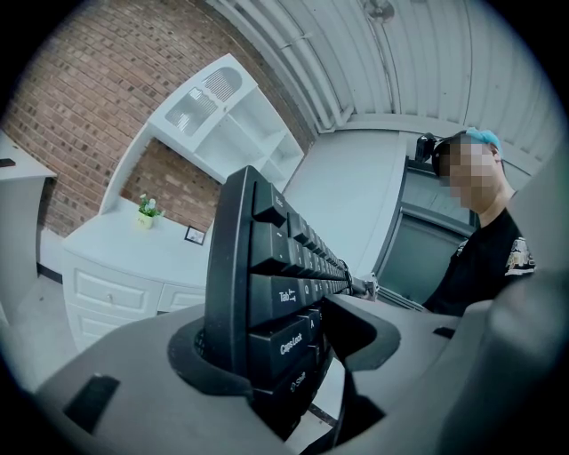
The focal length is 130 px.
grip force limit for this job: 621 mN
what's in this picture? a gripper is holding a black keyboard up on its side in a room with a brick wall, white furniture and a person standing off to the right.
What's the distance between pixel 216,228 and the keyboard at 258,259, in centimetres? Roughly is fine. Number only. 3
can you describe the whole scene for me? a black keyboard is held on edge between the gripper's jaws, right up close to a fisheye camera. behind it on the left there's a white cabinet with shelves and a small potted plant against a brick wall. on the right stands a person in a black top with their face blurred out, near a dark window or door.
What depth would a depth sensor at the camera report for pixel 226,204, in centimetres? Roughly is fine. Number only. 8
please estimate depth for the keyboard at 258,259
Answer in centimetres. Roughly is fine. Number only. 7
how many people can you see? there's just one person.
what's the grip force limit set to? the grip force limit is 621 mN.
